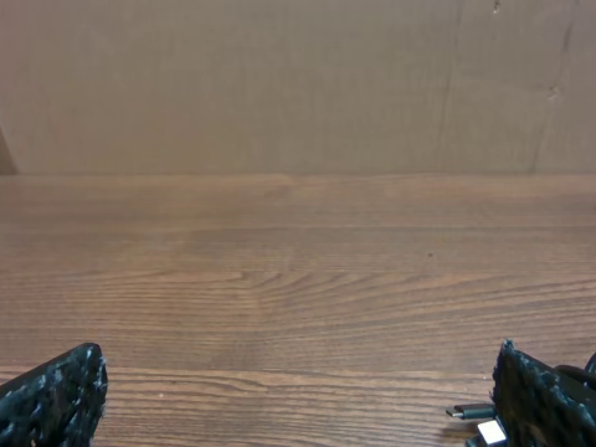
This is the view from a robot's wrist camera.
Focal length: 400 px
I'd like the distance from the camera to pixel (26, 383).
Around 7.1cm
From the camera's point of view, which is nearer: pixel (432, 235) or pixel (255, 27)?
Pixel (432, 235)
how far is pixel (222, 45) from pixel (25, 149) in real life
Around 35.8cm
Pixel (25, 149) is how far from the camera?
Around 63.0cm
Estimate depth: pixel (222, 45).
Around 54.0cm
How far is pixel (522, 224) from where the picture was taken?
Around 46.4cm
